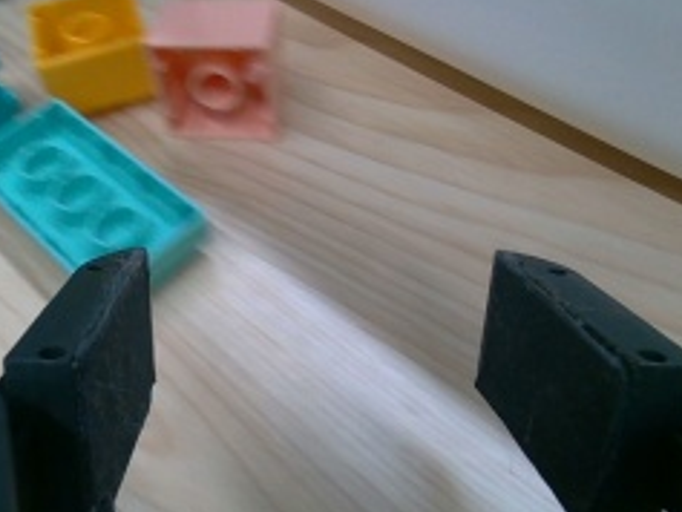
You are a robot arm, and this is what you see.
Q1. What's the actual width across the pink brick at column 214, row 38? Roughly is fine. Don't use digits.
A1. Three centimetres.

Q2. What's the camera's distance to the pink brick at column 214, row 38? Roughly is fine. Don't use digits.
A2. Fifteen centimetres.

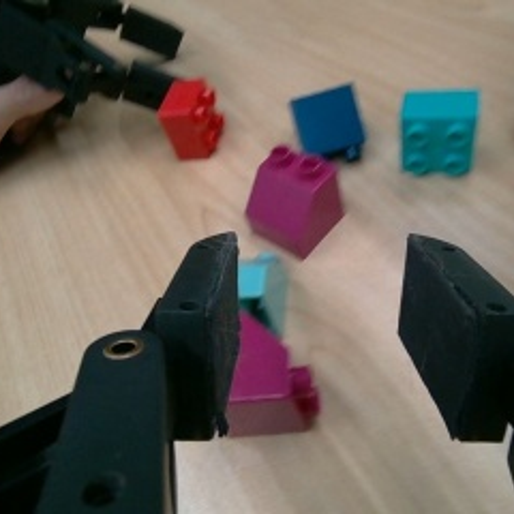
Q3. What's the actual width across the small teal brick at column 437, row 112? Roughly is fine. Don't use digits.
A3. Three centimetres.

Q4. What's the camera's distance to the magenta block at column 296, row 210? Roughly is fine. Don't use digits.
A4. Nineteen centimetres.

